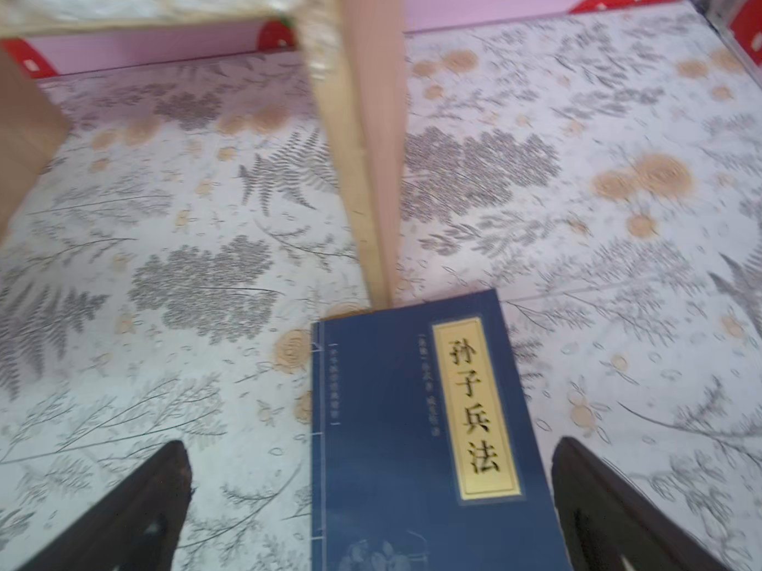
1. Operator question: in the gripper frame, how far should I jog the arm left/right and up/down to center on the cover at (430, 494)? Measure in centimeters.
3.3 centimeters right; 11.1 centimeters down
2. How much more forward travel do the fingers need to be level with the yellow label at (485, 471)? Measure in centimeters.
about 6.6 centimeters
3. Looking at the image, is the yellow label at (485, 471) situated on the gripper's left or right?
right
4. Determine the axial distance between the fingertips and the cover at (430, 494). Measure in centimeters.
about 6.1 centimeters
